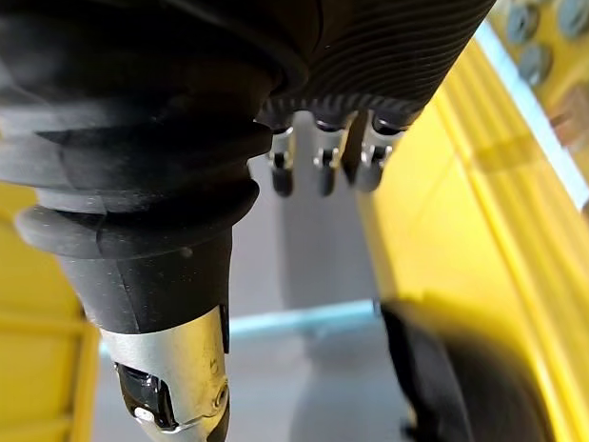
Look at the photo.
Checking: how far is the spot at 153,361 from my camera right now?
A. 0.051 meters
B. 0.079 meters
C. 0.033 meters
B.
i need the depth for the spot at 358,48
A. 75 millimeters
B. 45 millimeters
A.
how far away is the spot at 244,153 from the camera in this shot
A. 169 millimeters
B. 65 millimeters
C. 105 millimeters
B.
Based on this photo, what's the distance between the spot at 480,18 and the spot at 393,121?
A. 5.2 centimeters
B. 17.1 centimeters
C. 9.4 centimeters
A.
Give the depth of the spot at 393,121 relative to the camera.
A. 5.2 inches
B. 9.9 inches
A.
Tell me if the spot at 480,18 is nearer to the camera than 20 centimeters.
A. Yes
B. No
A.
